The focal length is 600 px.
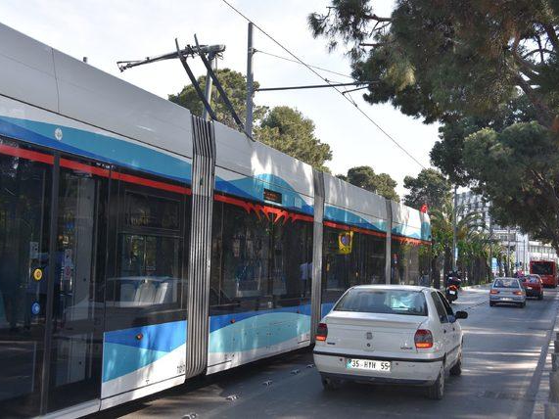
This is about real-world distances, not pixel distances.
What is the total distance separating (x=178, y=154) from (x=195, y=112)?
109 feet

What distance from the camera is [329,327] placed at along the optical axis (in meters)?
7.87

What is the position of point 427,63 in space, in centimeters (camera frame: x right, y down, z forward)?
(273, -271, 1118)

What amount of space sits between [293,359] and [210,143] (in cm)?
531

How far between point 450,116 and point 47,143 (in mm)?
13402

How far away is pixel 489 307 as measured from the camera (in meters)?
29.7

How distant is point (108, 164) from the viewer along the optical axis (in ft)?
19.3

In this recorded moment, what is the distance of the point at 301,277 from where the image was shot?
1058cm

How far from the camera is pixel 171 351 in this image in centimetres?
683

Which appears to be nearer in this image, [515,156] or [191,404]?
[191,404]

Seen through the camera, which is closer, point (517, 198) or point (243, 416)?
point (243, 416)

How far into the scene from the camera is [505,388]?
927 cm

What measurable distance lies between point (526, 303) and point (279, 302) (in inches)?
1141

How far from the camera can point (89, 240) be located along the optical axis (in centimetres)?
562

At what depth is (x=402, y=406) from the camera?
7.69m

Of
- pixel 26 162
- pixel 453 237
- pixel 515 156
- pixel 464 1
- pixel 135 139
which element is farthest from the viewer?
pixel 453 237

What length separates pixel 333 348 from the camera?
7.73 m

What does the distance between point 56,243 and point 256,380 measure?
4981 millimetres

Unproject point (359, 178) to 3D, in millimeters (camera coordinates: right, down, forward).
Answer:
(9687, -3722, 72961)

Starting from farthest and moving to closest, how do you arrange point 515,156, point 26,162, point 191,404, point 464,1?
1. point 515,156
2. point 464,1
3. point 191,404
4. point 26,162

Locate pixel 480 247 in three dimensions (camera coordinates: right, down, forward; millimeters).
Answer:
(21792, 4092, 65600)

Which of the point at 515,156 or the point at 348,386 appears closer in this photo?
the point at 348,386

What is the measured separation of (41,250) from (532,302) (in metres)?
36.0
